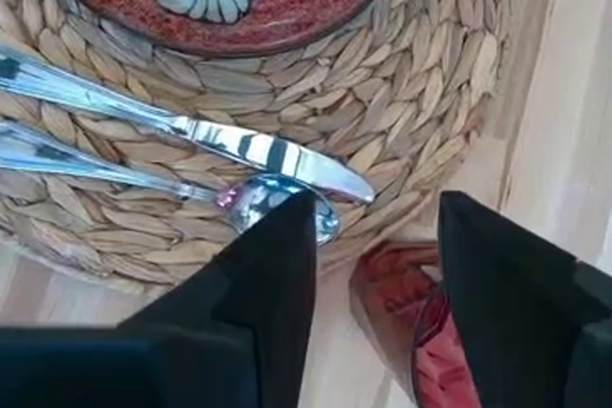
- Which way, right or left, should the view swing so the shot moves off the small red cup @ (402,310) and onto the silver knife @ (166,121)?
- Left
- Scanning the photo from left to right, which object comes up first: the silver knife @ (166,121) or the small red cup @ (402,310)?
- The silver knife
